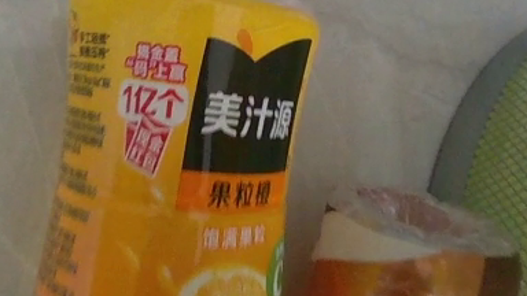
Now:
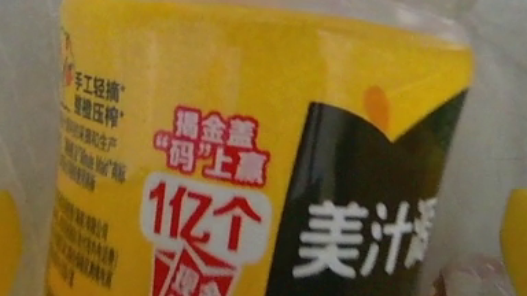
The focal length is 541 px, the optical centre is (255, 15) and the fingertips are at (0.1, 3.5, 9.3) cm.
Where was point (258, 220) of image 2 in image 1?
[182, 101]
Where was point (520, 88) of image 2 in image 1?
[400, 70]
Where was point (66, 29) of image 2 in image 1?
[74, 9]
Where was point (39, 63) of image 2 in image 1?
[47, 47]
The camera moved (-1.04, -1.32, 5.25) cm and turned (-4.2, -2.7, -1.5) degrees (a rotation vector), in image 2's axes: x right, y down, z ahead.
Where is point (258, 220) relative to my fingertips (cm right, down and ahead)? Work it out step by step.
Same point in image 1: (182, 101)
Lens distortion: small
Corrected for the turn = (182, 101) rotated by (4.2, 2.7, 1.5) degrees = (207, 59)
Parallax in y = 59 - 220 = -161 px
Pixels from centre = 59 - 15 = 44 px
Depth = (focal length × move down - pixels from centre × move ahead) / parallax = (541 × (-1.32) - 44 × 5.25) / (-161) = (-714.12 - 231) / (-161) = -945.12 / (-161) = 5.9 cm
Right of the camera = (x - centre x) × depth / focal length = (258 - 255) × 5.9 / 541 = 0.0 cm
Down from the camera = (y - centre y) × depth / focal length = (220 - 15) × 5.9 / 541 = 2.2 cm
From the fingertips = (right, down, depth) - fingertips = (0.0, 2.2, 5.9) - (0.1, 3.5, 9.3) = (-0.1, -1.3, -3.4) cm
If I closed now, would that point be between the fingertips? no
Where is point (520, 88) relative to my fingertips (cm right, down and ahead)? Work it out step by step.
Same point in image 1: (400, 70)
Lens distortion: small
Corrected for the turn = (400, 70) rotated by (4.2, 2.7, 1.5) degrees = (426, 35)
Parallax in x = 426 - 520 = -94 px
Pixels from centre = 426 - 255 = 171 px
Depth = (focal length × move right - pixels from centre × move ahead) / parallax = (541 × (-1.04) - 171 × 5.25) / (-94) = (-562.64 - 897.75) / (-94) = -1460.39 / (-94) = 15.5 cm
Right of the camera = (x - centre x) × depth / focal length = (520 - 255) × 15.5 / 541 = 7.6 cm
Down from the camera = (y - centre y) × depth / focal length = (88 - 15) × 15.5 / 541 = 2.1 cm
From the fingertips = (right, down, depth) - fingertips = (7.6, 2.1, 15.5) - (0.1, 3.5, 9.3) = (7.5, -1.4, 6.2) cm
If I closed now, would that point be between the fingertips? no
